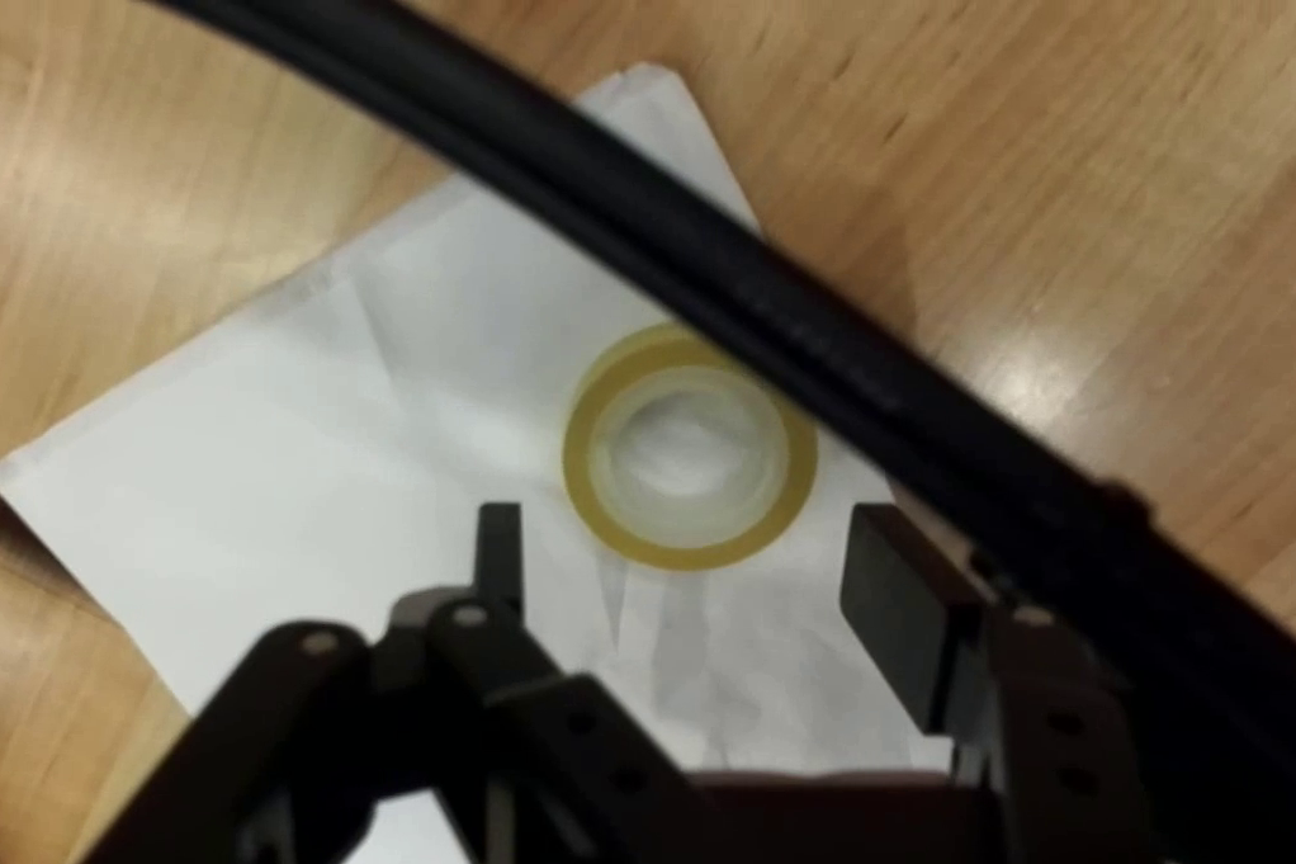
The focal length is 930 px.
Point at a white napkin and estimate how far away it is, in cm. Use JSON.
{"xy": [251, 496], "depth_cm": 20.2}
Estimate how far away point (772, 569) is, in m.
0.193
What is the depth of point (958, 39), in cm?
15.2
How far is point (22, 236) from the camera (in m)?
0.186
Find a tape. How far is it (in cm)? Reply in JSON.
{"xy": [686, 530], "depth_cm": 18.9}
